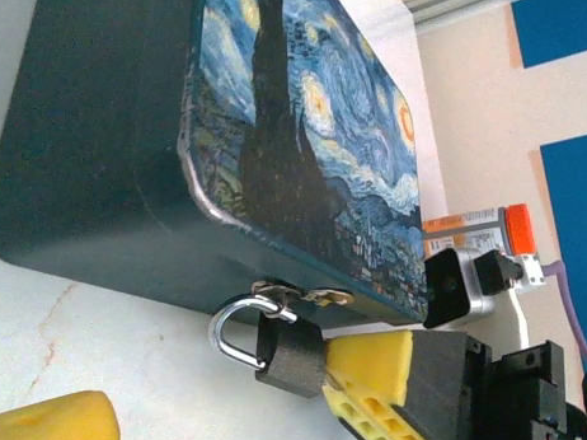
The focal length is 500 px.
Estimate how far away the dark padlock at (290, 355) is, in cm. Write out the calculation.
True span ≈ 2.7 cm
Edges: (287, 390), (294, 323)
Span in pixels = √((294 - 287)² + (390 - 323)²) = 67 px
Distance = focal length × true span / span in pixels = 500 × 2.7 / 67 = 20.1 cm
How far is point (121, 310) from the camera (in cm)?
17.6
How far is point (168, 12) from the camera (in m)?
0.128
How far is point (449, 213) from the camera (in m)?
0.727
